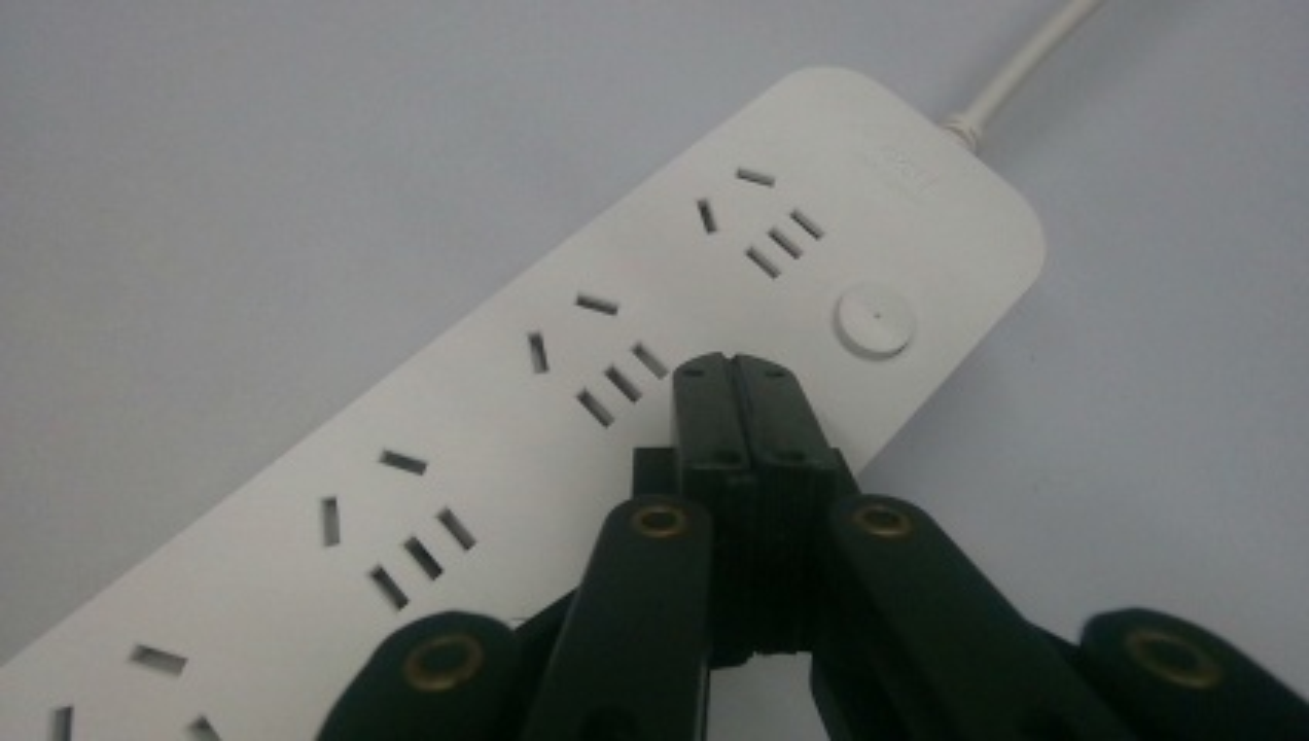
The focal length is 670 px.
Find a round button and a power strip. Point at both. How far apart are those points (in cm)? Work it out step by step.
Round button: pixel (875, 316), depth: about 12.1 cm
Power strip: pixel (825, 248), depth: about 12.7 cm
Offset in the image plane: about 1.5 cm
Depth offset = 12.7 - 12.1 = 0.6 cm
Total distance = sqrt(offset in the image plane^2 + depth offset^2) = sqrt(1.5^2 + 0.6^2) = 1.6 cm
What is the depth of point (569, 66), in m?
0.181
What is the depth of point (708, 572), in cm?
6.4
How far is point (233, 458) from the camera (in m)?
0.137
